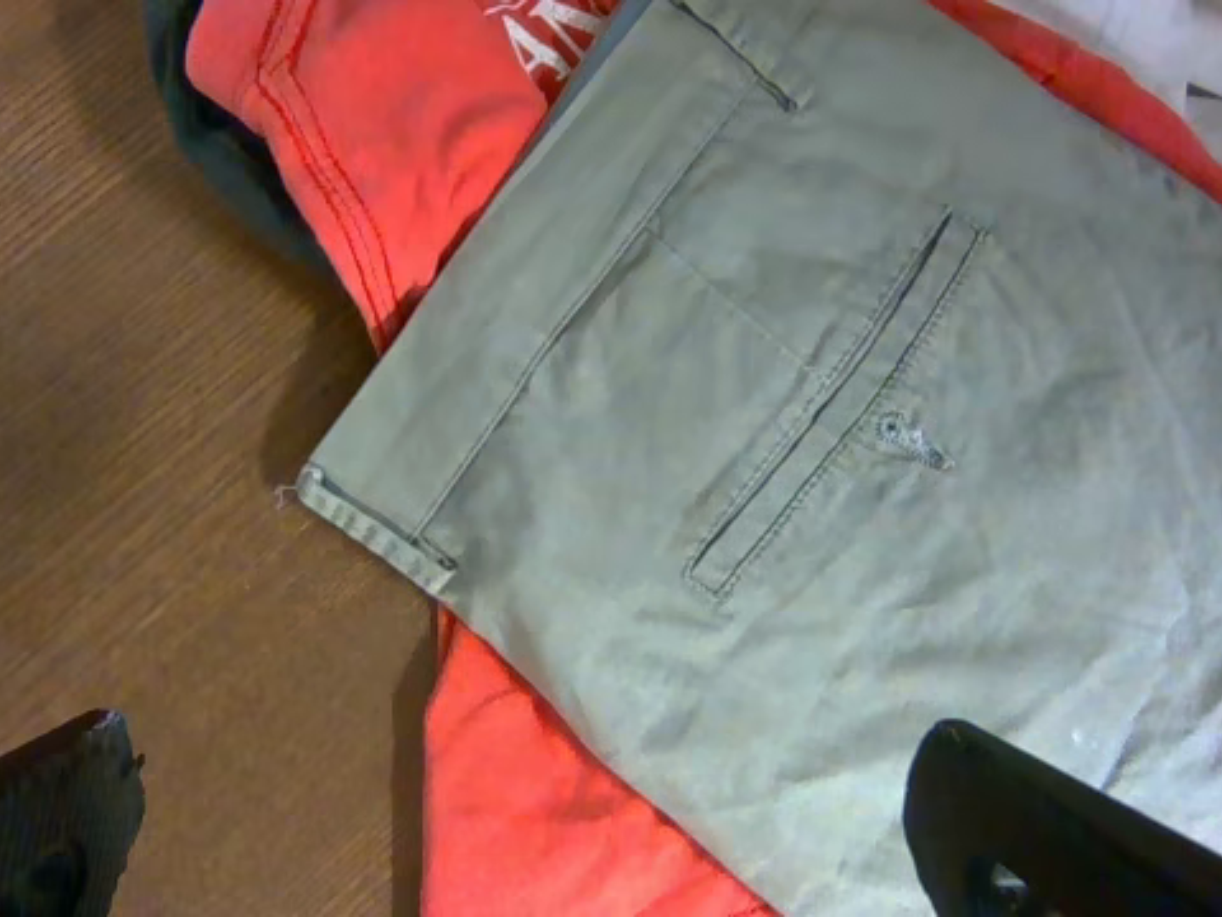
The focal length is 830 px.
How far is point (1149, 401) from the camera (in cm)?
24.9
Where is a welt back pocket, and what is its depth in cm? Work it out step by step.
Position in the image: (770, 497)
Endpoints: (703, 590), (972, 228)
Span in pixels = sqrt((972 - 703)**2 + (590 - 228)**2) = 451 px
Physical span ~ 13.5 cm
Depth = focal length * physical span / span in pixels = 830 * 13.5 / 451 = 24.8 cm
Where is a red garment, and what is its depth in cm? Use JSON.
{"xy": [395, 138], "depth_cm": 21.3}
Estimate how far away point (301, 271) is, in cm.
26.0
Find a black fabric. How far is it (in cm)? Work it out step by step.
Position in the image: (227, 151)
Endpoints: (193, 162), (250, 134)
Span in pixels = sqrt((250 - 193)**2 + (162 - 134)**2) = 64 px
Physical span ~ 1.7 cm
Depth = focal length * physical span / span in pixels = 830 * 1.7 / 64 = 22.0 cm
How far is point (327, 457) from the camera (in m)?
0.234
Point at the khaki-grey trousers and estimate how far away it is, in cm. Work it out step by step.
Position in the image: (843, 421)
Endpoints: (708, 847), (1183, 182)
Span in pixels = sqrt((1183 - 708)**2 + (847 - 182)**2) = 817 px
Physical span ~ 25.2 cm
Depth = focal length * physical span / span in pixels = 830 * 25.2 / 817 = 25.6 cm
